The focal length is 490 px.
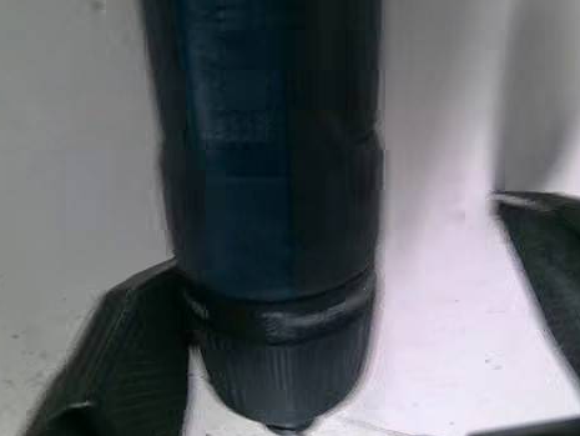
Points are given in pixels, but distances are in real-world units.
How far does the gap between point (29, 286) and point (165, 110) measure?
90mm

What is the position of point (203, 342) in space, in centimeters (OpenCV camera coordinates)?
(-1.5, 2.2, 8.8)

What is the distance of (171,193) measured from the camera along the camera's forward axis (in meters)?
0.076

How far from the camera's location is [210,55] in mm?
63

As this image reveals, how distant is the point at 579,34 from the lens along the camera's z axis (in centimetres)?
8.4

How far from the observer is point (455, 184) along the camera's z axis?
0.100 m

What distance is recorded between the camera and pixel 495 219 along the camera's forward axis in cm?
10.3

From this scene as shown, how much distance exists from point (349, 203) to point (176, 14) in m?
0.035

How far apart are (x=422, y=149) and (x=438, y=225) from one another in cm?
1.8

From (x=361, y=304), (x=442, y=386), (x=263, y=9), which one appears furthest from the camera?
(x=442, y=386)

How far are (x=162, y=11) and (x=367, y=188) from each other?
3.9cm

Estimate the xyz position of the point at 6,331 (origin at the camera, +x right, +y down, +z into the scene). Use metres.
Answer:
(-0.084, 0.034, 0.148)

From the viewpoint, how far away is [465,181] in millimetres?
100

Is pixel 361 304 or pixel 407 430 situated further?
pixel 407 430

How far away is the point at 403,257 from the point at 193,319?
0.159ft

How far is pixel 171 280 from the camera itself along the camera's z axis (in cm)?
9.1

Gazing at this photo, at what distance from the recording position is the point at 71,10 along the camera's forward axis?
8.9cm

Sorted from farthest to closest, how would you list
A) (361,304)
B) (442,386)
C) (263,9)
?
(442,386), (361,304), (263,9)

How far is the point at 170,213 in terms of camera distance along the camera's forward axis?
0.260 feet

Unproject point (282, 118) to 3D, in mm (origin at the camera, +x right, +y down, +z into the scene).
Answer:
(-1, -13, 64)

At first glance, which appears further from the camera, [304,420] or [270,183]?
[304,420]
